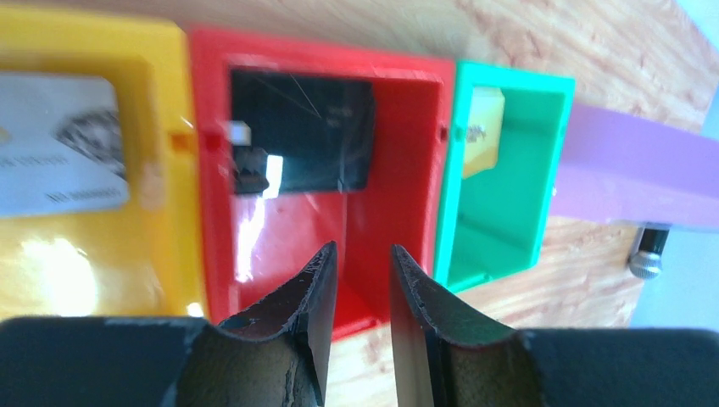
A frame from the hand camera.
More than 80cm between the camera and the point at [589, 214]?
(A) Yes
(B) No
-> (B)
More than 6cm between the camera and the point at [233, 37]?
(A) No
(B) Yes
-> (B)
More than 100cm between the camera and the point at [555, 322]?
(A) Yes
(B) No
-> (B)
